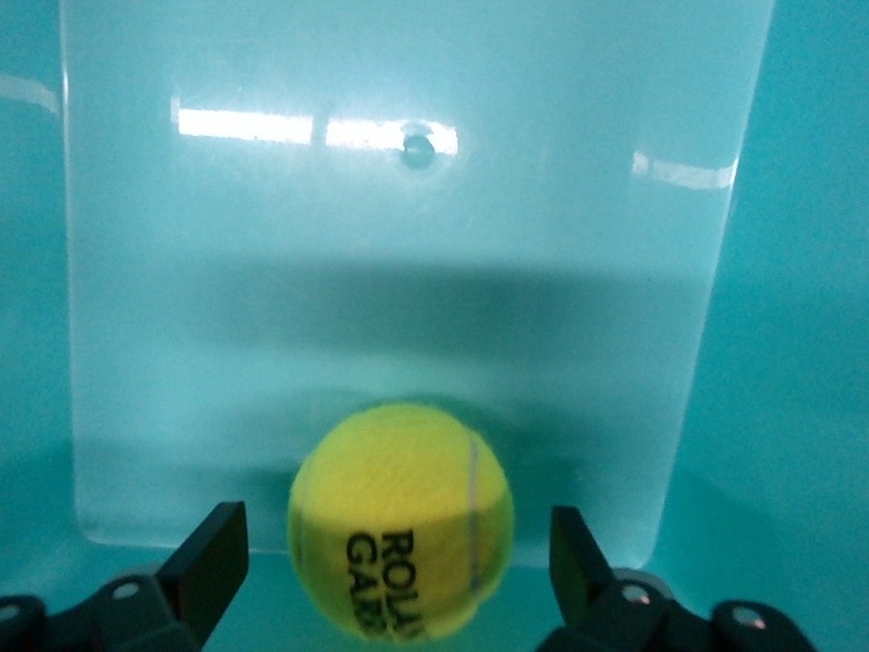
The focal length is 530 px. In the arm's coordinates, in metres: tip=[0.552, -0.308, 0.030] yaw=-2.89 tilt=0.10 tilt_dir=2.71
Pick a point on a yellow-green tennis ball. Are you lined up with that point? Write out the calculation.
Yellow-green tennis ball: at (402, 501)
Where the gripper would land: (403, 519)
Offset right in the image ≈ -0.001 m
Offset up in the image ≈ 0.018 m
Image right, in the arm's axes = (cos(yaw), sin(yaw)) = (cos(-2.89), sin(-2.89)) = (-0.969, -0.249)
Image up, in the arm's axes = (-sin(yaw), cos(yaw)) = (0.249, -0.969)
Move = offset right * image right + offset up * image up = -0.001 * (-0.969, -0.249) + 0.018 * (0.249, -0.969) = (0.005, -0.017) m
Target = tip + move = (0.552, -0.308) + (0.005, -0.017) = (0.557, -0.325) m
Length of the move = sqrt(0.005^2 + (-0.017)^2) = 0.018 m
Lined up (within 0.02 m)? 0.018 < 0.02, so yes
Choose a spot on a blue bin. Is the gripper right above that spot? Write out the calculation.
Blue bin: at (562, 223)
Where the gripper would land: (403, 519)
Offset right in the image ≈ 0.056 m
Offset up in the image ≈ 0.091 m
Image right, in the arm's axes = (cos(yaw), sin(yaw)) = (cos(-2.89), sin(-2.89)) = (-0.969, -0.249)
Image up, in the arm's axes = (-sin(yaw), cos(yaw)) = (0.249, -0.969)
Move = offset right * image right + offset up * image up = 0.056 * (-0.969, -0.249) + 0.091 * (0.249, -0.969) = (-0.032, -0.102) m
Target = tip + move = (0.552, -0.308) + (-0.032, -0.102) = (0.520, -0.410) m
Length of the move = sqrt((-0.032)^2 + (-0.102)^2) = 0.107 m
Lined up (within 0.02 m)? 0.107 >= 0.02, so no
